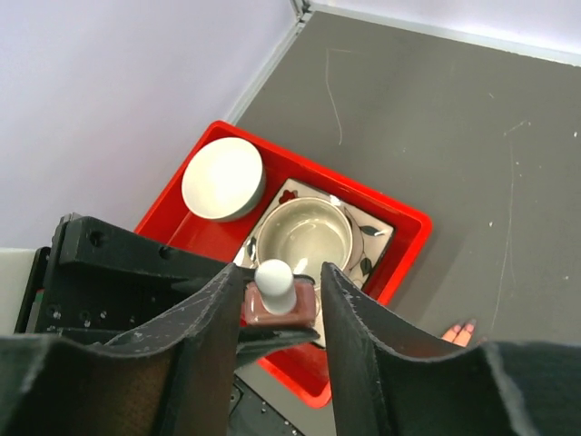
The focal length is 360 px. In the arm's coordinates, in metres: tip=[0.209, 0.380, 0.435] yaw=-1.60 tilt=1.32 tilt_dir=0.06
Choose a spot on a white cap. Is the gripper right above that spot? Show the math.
White cap: at (273, 276)
Going straight down, the gripper lands at: (281, 269)
Offset right in the image ≈ -0.002 m
Offset up in the image ≈ -0.004 m
Image right, in the arm's axes = (cos(yaw), sin(yaw)) = (cos(-1.60), sin(-1.60)) = (-0.029, -1.000)
Image up, in the arm's axes = (-sin(yaw), cos(yaw)) = (1.000, -0.029)
Move = offset right × image right + offset up × image up = -0.002 × (-0.029, -1.000) + (-0.004) × (1.000, -0.029) = (-0.004, 0.002) m
New position = tip + move = (0.209, 0.380) + (-0.004, 0.002) = (0.205, 0.382) m
Length of the move = √((-0.004)² + 0.002²) = 0.004 m
Lined up (within 0.02 m)? 0.004 < 0.02, so yes
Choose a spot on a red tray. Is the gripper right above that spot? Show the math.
Red tray: at (300, 367)
Going straight down, the gripper lands at: (281, 269)
Offset right in the image ≈ -0.112 m (as if seen from straight overhead; perspective puts the point's pixel right of the landing spot)
Offset up in the image ≈ -0.022 m
Image right, in the arm's axes = (cos(yaw), sin(yaw)) = (cos(-1.60), sin(-1.60)) = (-0.029, -1.000)
Image up, in the arm's axes = (-sin(yaw), cos(yaw)) = (1.000, -0.029)
Move = offset right × image right + offset up × image up = -0.112 × (-0.029, -1.000) + (-0.022) × (1.000, -0.029) = (-0.019, 0.113) m
New position = tip + move = (0.209, 0.380) + (-0.019, 0.113) = (0.190, 0.493) m
Length of the move = √((-0.019)² + 0.113²) = 0.115 m
Lined up (within 0.02 m)? 0.115 ≥ 0.02, so no
